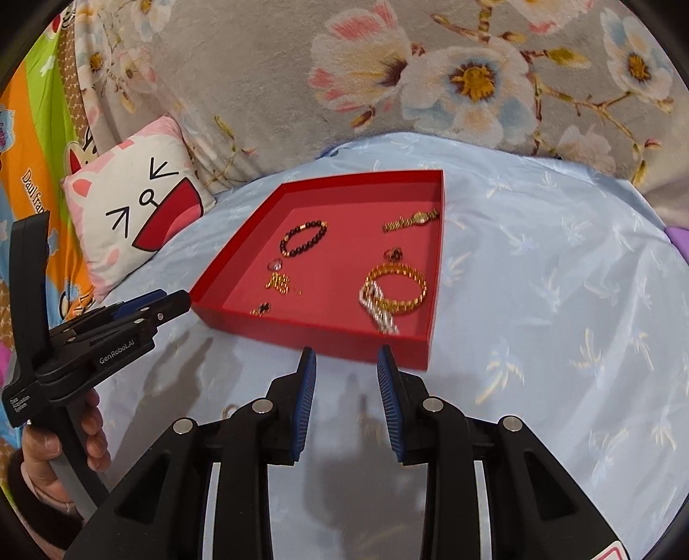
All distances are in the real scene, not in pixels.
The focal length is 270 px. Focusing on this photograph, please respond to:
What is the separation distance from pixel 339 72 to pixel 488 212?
0.308 metres

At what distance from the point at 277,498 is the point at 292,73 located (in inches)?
21.30

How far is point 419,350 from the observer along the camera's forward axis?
16.6 cm

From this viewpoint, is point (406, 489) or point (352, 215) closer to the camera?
point (406, 489)

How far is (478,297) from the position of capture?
224 millimetres

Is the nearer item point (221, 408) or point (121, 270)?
point (221, 408)

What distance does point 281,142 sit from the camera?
1.519ft

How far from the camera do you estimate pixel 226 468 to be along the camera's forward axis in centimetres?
5.0

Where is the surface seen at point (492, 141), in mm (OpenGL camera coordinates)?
(239, 242, -340)

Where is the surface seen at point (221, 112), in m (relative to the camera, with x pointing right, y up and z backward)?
(-0.254, 0.362, -0.411)

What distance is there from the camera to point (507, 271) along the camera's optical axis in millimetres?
235

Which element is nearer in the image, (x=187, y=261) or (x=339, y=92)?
(x=339, y=92)

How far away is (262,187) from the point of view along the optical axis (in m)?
0.493

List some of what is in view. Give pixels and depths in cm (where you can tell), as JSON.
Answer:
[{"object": "grey floral blanket", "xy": [431, 73], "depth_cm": 28.1}, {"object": "pearl bracelet", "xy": [381, 317]}, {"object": "gold bangle", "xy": [396, 289]}, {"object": "dark bead bracelet", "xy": [302, 238]}, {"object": "gold watch", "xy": [411, 220], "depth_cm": 30.8}, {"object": "red tray", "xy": [319, 334], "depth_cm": 19.0}]

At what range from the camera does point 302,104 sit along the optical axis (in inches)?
15.10

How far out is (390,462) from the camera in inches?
5.80

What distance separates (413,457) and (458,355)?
0.145m

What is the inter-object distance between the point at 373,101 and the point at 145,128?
568mm
